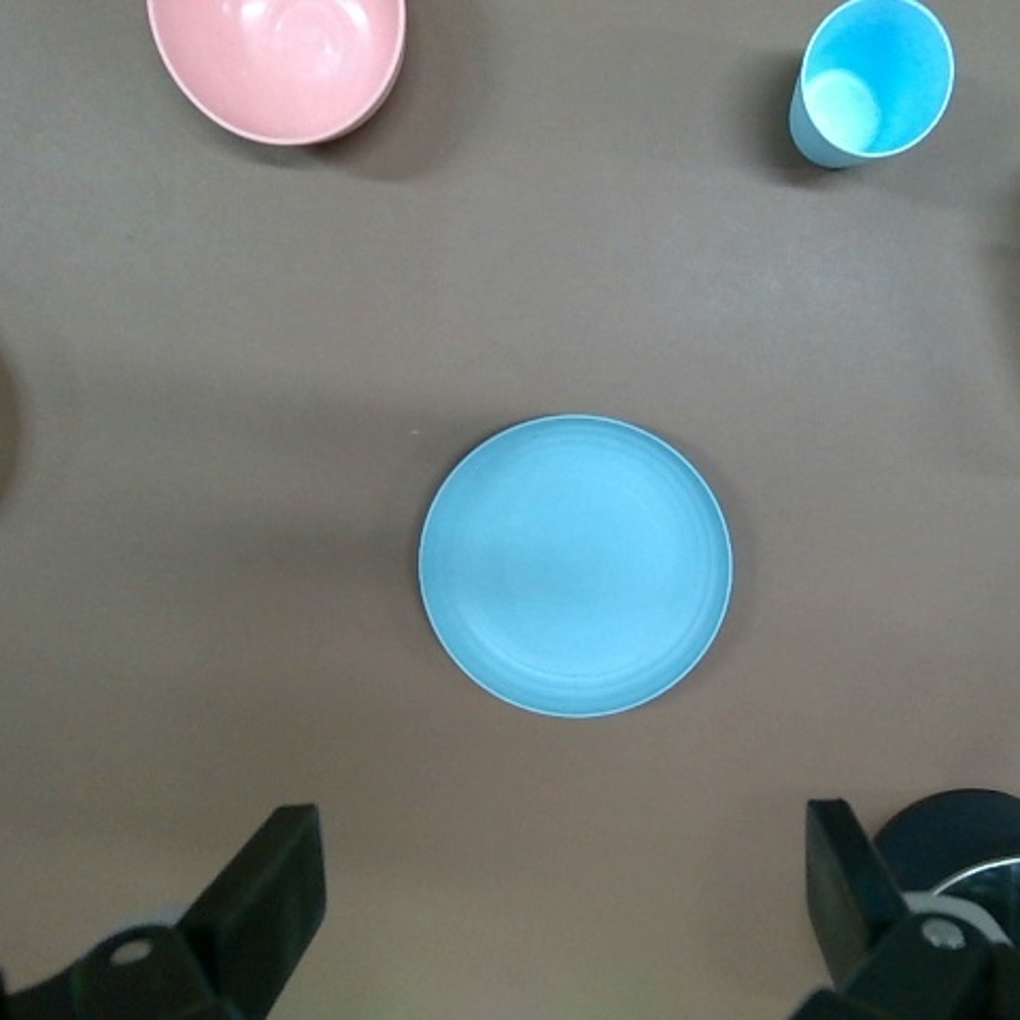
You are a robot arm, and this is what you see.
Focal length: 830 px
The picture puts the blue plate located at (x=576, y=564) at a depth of 542 millimeters.
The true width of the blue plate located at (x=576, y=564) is 202 millimeters.
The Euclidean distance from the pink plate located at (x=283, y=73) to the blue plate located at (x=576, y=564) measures 343 millimeters.
